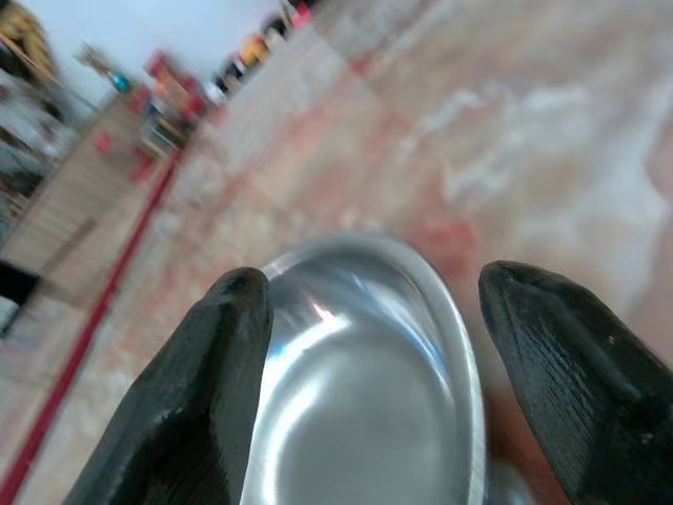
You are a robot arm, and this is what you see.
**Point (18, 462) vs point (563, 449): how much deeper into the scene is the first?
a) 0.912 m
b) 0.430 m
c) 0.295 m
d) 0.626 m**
b

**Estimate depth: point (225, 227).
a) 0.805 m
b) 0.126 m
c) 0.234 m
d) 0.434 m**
d

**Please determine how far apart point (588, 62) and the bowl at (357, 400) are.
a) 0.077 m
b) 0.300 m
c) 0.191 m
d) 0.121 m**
c

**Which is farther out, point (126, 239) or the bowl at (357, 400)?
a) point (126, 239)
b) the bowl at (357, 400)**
a

